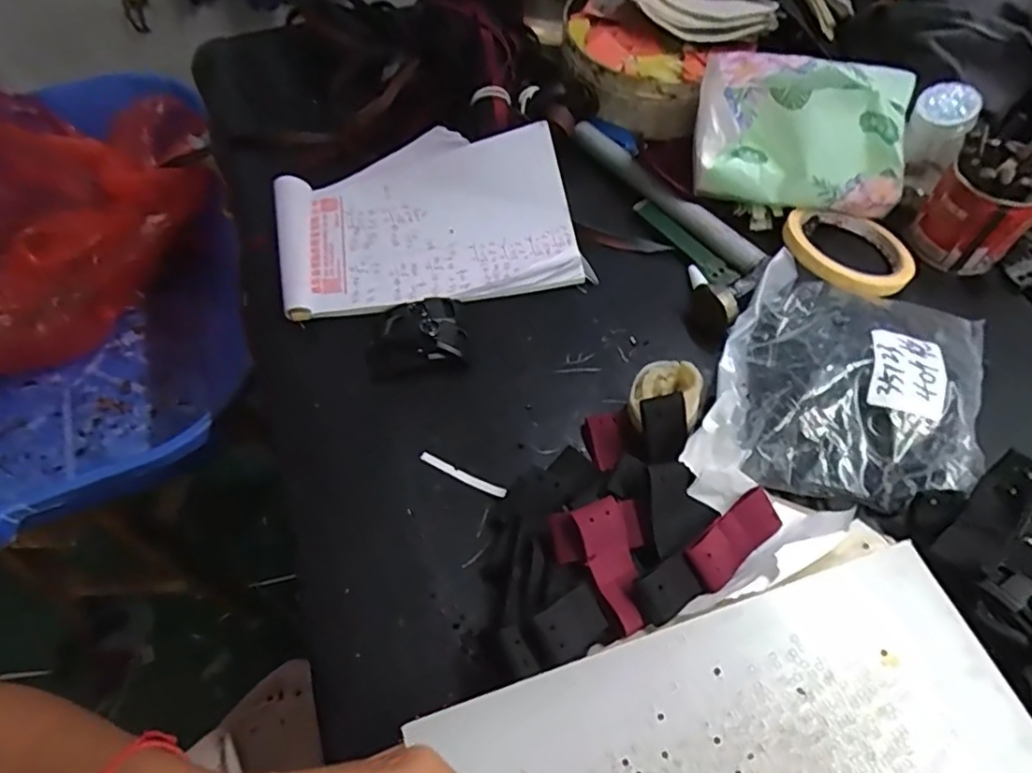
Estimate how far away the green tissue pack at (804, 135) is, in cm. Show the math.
Endpoints: (696, 120), (904, 146)
Physical span: about 15.4 cm
Apparent span = sqrt((904 - 696)^2 + (146 - 120)^2) = 210 px
Focal length: about 620 px
Depth = focal length * physical span / apparent span = 620 * 15.4 / 210 = 45.5 cm
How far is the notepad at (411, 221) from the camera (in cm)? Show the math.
Endpoints: (276, 233), (567, 199)
Physical span: about 22.0 cm
Apparent span = sqrt((567 - 276)^2 + (233 - 199)^2) = 293 px
Depth = focal length * physical span / apparent span = 620 * 22.0 / 293 = 46.6 cm
